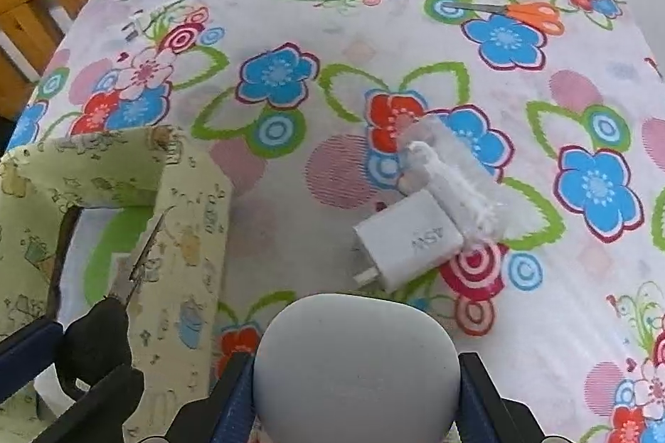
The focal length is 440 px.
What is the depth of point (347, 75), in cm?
35.8
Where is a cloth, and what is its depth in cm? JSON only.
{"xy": [597, 316], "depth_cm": 26.8}
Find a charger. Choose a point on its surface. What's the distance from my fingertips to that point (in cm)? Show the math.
Where the fingertips would meet: at (357, 373), depth ≈ 12.9 cm
Charger: at (411, 236), depth ≈ 27.1 cm
Ahead = object depth - fingertip depth = 27.1 - 12.9 = 14.2 cm
Right of the fingertips ≈ 3.4 cm
Down from the fingertips ≈ -4.7 cm
Distance = sqrt(ahead^2 + right^2 + down^2) = sqrt(14.2^2 + 3.4^2 + (-4.7)^2) = 15.3 cm
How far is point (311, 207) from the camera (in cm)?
31.2
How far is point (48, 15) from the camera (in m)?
0.54
